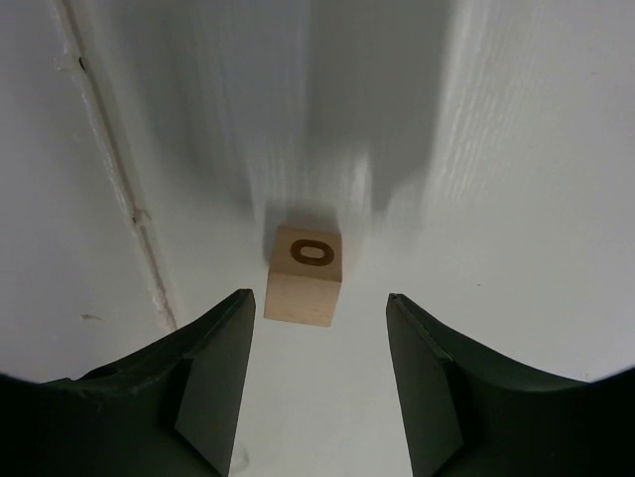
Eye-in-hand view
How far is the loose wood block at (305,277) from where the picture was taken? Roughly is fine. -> 0.15 m.
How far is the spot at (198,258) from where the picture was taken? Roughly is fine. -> 0.19 m.
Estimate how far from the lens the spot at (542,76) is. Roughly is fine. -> 0.13 m.
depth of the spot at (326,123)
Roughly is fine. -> 0.14 m.
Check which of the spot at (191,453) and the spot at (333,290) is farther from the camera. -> The spot at (333,290).
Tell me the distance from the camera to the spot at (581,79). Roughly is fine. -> 0.13 m.
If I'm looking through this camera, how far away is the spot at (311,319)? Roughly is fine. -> 0.17 m.
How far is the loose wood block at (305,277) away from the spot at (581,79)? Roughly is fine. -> 0.12 m.
